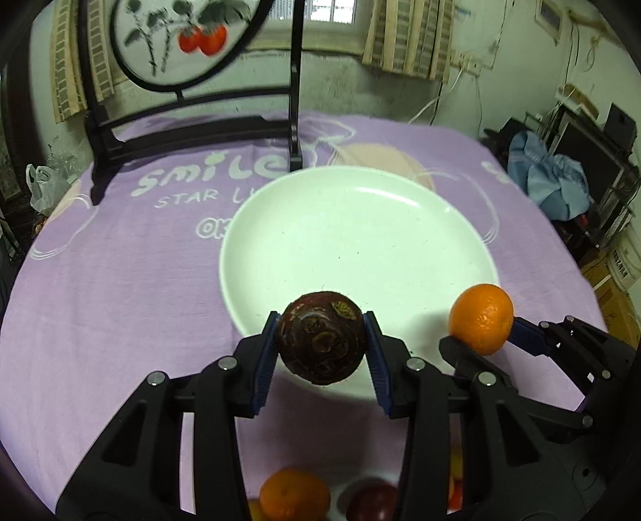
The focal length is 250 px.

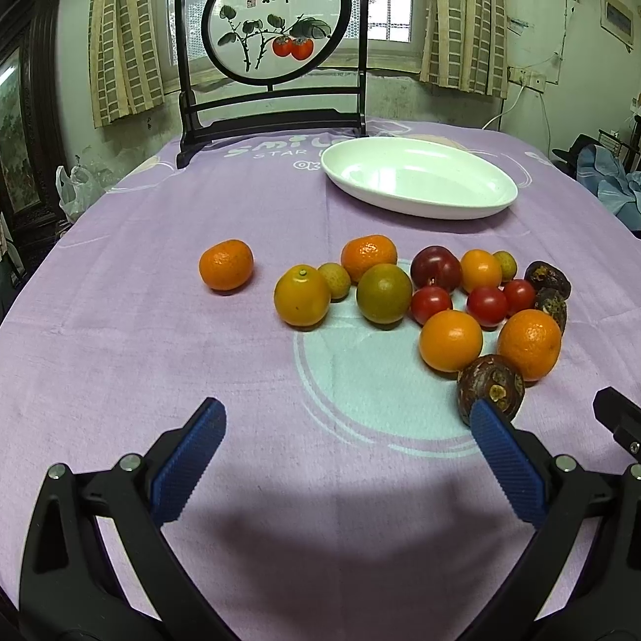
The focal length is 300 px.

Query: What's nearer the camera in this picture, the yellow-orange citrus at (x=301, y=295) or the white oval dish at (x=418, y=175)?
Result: the yellow-orange citrus
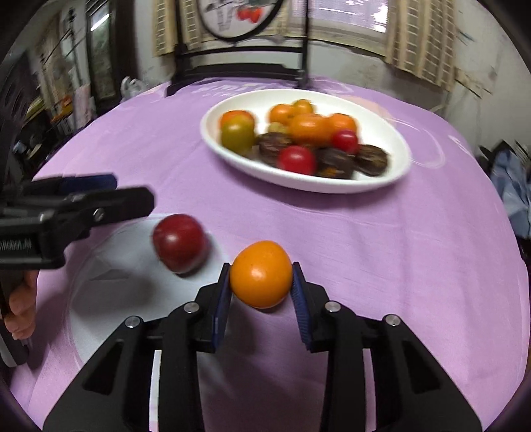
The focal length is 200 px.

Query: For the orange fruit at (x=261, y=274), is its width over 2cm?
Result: yep
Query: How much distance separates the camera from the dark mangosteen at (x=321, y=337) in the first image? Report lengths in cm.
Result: 9.5cm
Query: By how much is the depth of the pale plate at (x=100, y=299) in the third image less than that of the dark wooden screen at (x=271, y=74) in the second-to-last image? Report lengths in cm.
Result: 30.0cm
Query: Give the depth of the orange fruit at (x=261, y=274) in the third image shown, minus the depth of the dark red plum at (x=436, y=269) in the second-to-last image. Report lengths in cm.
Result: -10.8cm
